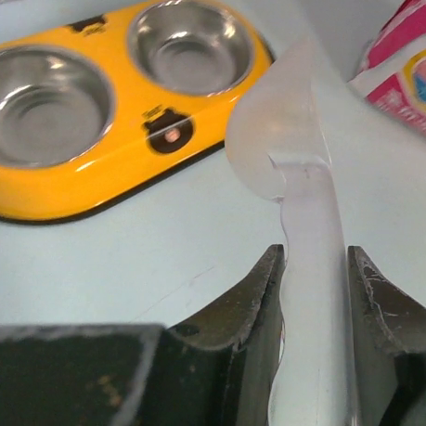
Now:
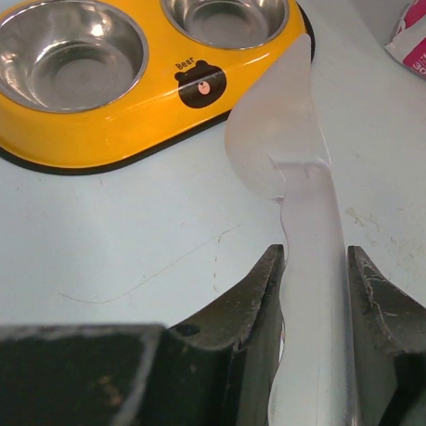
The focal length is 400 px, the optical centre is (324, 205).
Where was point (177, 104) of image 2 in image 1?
[146, 152]
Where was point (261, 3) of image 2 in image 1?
[226, 41]
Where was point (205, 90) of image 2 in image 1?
[174, 137]
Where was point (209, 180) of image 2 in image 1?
[179, 225]
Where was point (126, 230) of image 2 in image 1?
[99, 279]
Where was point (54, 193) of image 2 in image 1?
[24, 245]
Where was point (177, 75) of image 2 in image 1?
[146, 124]
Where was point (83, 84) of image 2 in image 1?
[48, 131]
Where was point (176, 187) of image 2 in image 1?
[148, 233]
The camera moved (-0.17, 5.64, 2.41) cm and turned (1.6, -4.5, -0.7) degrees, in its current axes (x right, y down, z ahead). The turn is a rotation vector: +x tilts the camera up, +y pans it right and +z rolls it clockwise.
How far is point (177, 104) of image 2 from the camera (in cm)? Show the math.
Same point in image 1: (146, 152)
Lens distortion: small
With the camera's turn undone = (146, 152) rotated by (-1.6, 4.5, 0.7) degrees = (184, 163)
Parallax in y = 163 - 104 = 59 px
Pixels from centre = 163 - 205 = -42 px
Depth = (focal length × move down - pixels from centre × move ahead) / parallax = (400 × 5.64 - (-42) × 2.41) / 59 = (2256 - (-101.22)) / 59 = 2357.22 / 59 = 40.0 cm
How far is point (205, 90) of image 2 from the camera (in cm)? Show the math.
Same point in image 1: (174, 137)
Lens distortion: small
With the camera's turn undone = (174, 137) rotated by (-1.6, 4.5, 0.7) degrees = (210, 148)
Parallax in y = 148 - 90 = 58 px
Pixels from centre = 148 - 205 = -57 px
Depth = (focal length × move down - pixels from centre × move ahead) / parallax = (400 × 5.64 - (-57) × 2.41) / 58 = (2256 - (-137.37)) / 58 = 2393.37 / 58 = 41.3 cm
